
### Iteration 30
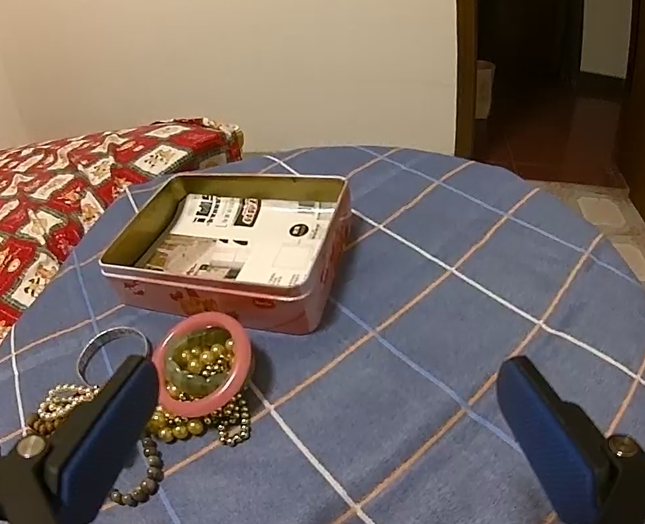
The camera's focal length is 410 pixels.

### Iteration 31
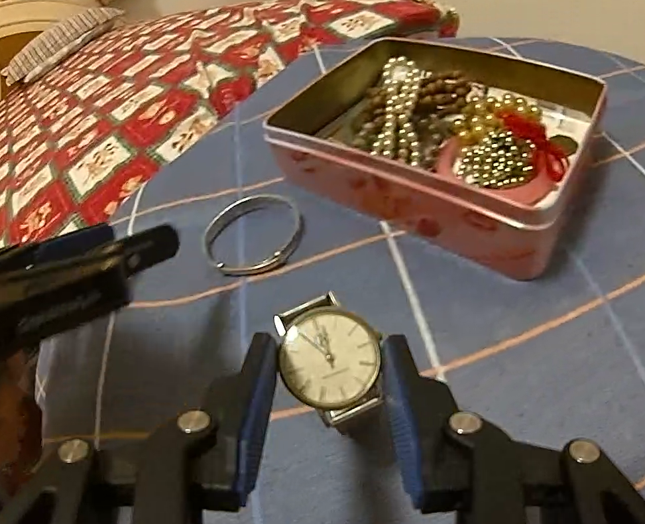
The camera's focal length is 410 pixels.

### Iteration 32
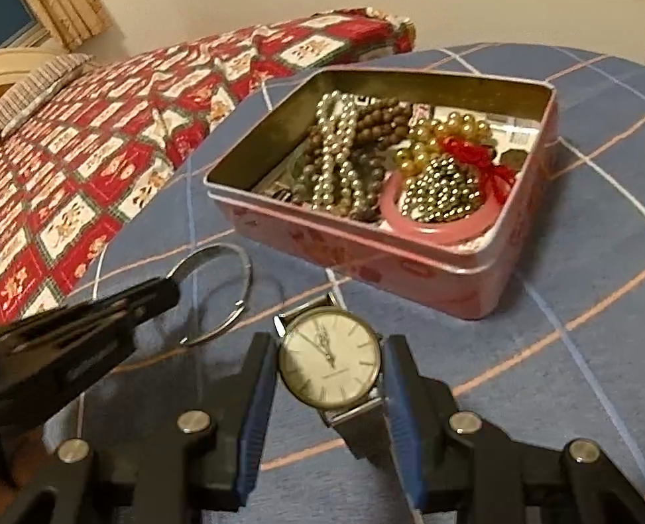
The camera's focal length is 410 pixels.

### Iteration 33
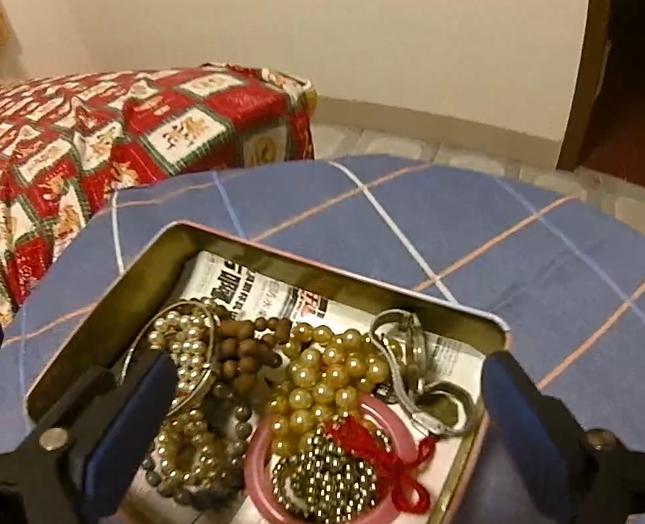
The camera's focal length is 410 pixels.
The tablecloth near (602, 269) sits 212 mm from the camera.
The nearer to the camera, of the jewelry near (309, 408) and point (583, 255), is the jewelry near (309, 408).
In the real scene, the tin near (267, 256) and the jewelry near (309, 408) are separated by 82 mm, point to point.
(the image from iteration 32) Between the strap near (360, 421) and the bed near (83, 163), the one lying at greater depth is the bed.
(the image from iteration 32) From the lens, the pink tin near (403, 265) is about 185 mm away.
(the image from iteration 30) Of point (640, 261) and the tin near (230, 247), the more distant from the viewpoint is point (640, 261).
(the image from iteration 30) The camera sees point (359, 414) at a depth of 242 mm.
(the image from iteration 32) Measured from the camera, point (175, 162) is 408 mm away.
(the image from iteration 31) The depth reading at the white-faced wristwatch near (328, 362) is 115 mm.
